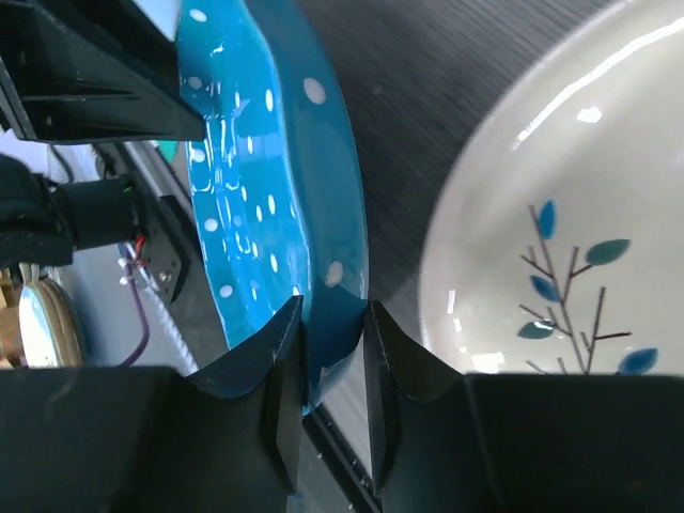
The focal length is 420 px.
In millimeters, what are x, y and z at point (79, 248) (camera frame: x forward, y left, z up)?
(363, 231, 7)

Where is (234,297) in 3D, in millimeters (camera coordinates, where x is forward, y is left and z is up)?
(254, 66, -25)

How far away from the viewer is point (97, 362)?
2.340 feet

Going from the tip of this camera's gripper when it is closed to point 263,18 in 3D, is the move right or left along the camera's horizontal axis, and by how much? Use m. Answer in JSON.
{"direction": "left", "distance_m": 0.019}

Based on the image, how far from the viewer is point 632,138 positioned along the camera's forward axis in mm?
118

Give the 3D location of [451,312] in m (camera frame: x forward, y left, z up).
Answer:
(0.173, -0.045, -0.023)

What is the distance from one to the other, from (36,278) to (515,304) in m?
0.878

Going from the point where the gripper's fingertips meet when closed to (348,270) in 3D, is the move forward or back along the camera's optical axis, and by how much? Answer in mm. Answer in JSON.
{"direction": "back", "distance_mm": 27}

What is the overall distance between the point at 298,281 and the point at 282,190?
0.043 m

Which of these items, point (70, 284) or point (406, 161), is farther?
point (70, 284)

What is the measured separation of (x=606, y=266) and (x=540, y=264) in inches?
0.80

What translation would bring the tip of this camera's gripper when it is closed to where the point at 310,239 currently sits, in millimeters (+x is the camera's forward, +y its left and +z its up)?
(-35, 6, 22)

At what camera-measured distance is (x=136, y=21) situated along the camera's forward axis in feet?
0.688

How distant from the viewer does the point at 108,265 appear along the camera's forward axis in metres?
0.540

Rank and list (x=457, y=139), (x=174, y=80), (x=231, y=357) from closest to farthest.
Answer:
(x=231, y=357)
(x=457, y=139)
(x=174, y=80)

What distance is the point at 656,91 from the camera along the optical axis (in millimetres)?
112

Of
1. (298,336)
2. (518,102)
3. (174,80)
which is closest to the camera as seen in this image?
(298,336)

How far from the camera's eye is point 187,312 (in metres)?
0.388

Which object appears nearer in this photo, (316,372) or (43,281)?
(316,372)

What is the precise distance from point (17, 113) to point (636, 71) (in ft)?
0.794

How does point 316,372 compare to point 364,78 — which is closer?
point 316,372

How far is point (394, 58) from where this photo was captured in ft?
0.580

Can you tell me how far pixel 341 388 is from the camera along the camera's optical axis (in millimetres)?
255

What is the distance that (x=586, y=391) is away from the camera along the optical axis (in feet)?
0.111

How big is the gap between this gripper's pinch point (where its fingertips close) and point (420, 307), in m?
0.047

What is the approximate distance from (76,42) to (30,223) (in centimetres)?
20.2

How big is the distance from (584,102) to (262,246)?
6.13 inches
